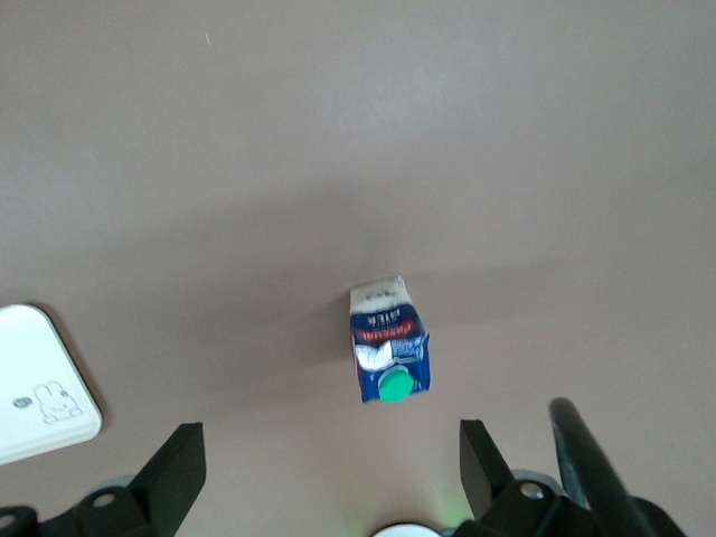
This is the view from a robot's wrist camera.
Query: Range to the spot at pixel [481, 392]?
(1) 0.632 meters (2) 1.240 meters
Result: 1
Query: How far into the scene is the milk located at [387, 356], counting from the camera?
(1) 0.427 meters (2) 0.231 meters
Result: 1
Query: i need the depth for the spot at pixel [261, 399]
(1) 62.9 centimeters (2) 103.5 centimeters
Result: 1
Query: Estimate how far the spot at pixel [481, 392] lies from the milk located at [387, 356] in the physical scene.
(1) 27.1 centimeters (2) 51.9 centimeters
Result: 1
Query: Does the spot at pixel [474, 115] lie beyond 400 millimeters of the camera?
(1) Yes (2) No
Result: 1
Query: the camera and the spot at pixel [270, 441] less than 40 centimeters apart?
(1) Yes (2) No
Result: 2
